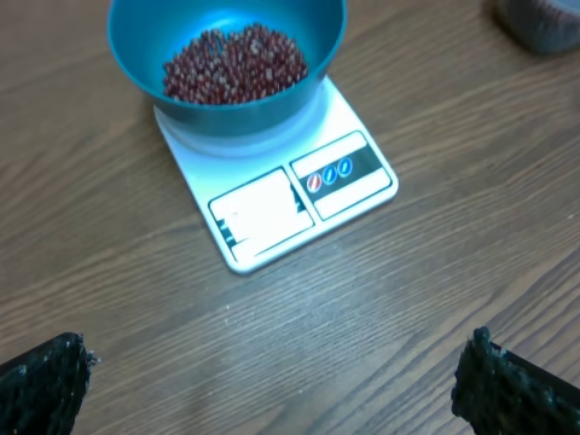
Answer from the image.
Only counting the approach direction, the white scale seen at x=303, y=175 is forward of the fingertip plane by 229 millimetres.
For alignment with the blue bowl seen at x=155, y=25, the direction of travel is left.
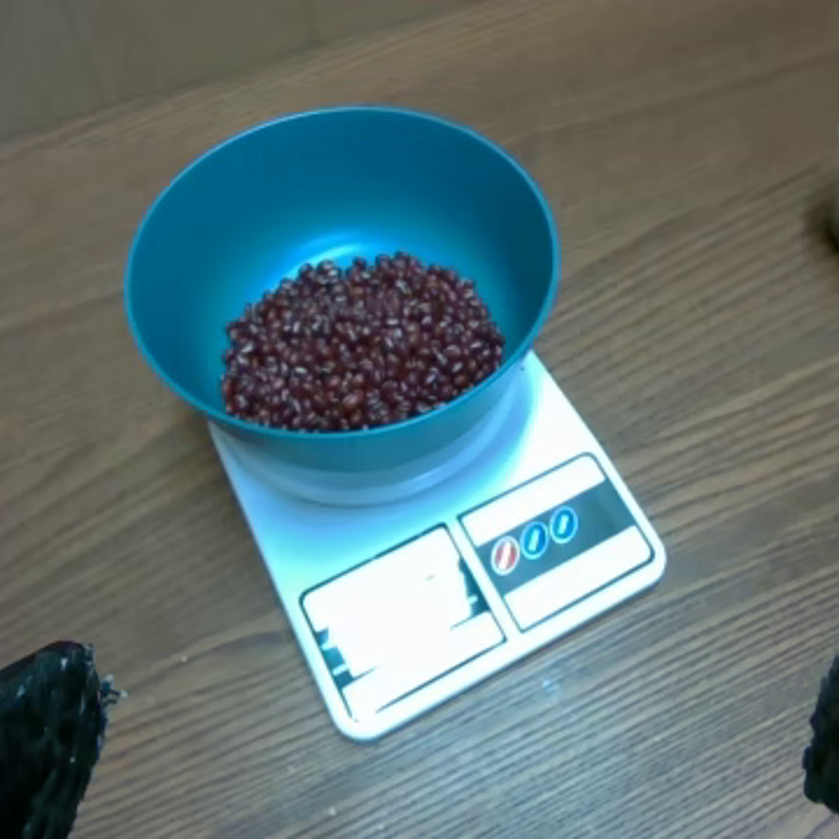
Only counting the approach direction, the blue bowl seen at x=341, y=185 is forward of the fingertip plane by 299 millimetres.
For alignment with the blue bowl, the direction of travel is left.
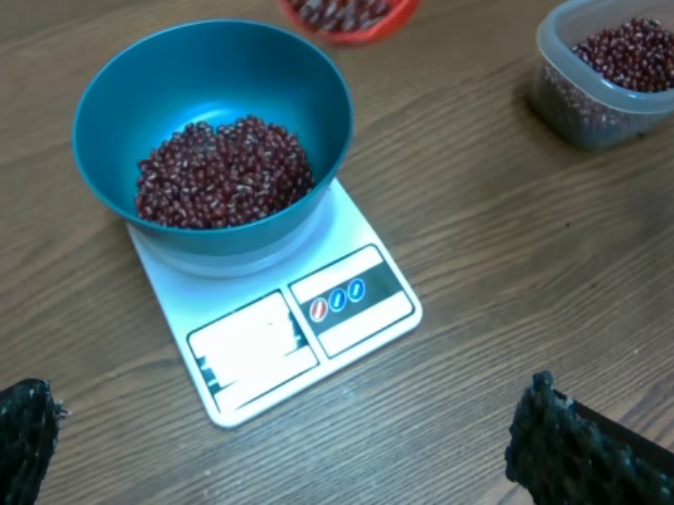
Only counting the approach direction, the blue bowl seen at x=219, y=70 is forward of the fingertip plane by 299 millimetres.
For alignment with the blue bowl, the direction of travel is left.
